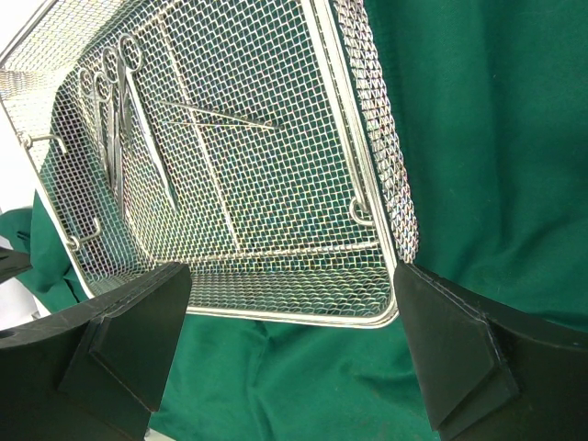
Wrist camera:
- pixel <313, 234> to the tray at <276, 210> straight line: 3.6 cm.
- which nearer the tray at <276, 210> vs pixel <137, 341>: Pixel <137, 341>.
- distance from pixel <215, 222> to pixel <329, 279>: 12.9 cm.
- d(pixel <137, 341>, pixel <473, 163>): 18.5 cm.
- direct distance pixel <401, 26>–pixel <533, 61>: 6.7 cm.
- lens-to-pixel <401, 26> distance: 19.4 cm.
